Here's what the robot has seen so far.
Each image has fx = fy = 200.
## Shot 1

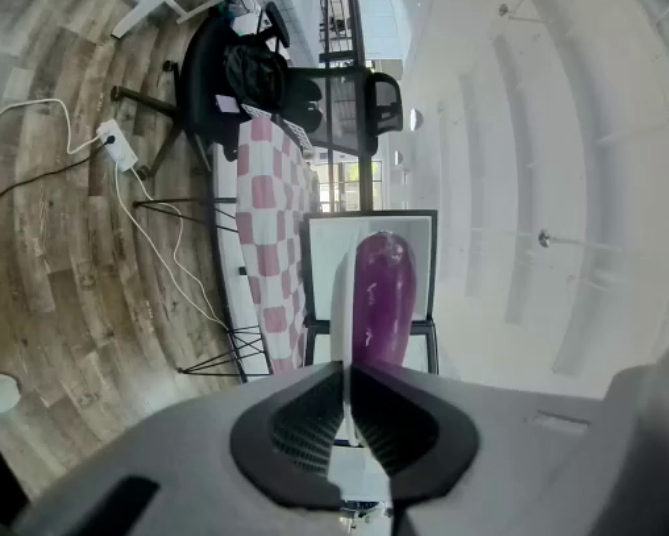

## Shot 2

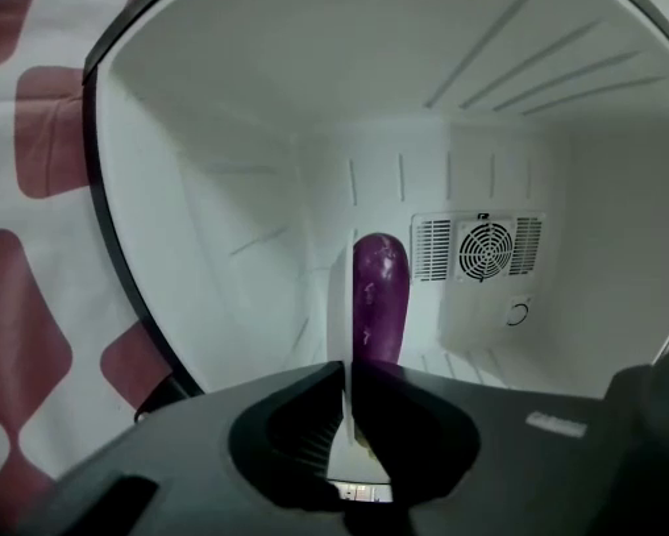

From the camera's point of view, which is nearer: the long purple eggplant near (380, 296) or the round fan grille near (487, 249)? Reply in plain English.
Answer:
Checking the long purple eggplant near (380, 296) against the round fan grille near (487, 249), the one with less depth is the long purple eggplant.
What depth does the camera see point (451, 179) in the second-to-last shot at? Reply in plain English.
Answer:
The camera is separated from point (451, 179) in the second-to-last shot by 4.43 m.
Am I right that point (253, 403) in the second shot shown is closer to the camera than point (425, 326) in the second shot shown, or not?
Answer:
yes
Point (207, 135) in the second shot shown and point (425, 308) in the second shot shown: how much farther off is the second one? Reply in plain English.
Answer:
Depth-wise, point (425, 308) in the second shot shown exceeds point (207, 135) in the second shot shown by 0.19 m.
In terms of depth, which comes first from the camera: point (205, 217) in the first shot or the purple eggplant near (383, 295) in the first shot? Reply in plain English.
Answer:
In the depth comparison of point (205, 217) in the first shot and the purple eggplant near (383, 295) in the first shot, the closer one is the purple eggplant near (383, 295) in the first shot.
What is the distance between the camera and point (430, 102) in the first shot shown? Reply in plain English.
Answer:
In camera coordinates, point (430, 102) in the first shot shown has a depth of 3.92 m.
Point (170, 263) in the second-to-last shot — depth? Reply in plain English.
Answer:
Looking through the camera, point (170, 263) in the second-to-last shot is about 0.94 m away.
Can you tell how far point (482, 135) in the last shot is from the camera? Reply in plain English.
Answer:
The camera is separated from point (482, 135) in the last shot by 0.18 m.
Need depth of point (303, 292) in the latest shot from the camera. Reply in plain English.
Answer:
From where the picture was taken, point (303, 292) in the latest shot is about 0.26 m away.
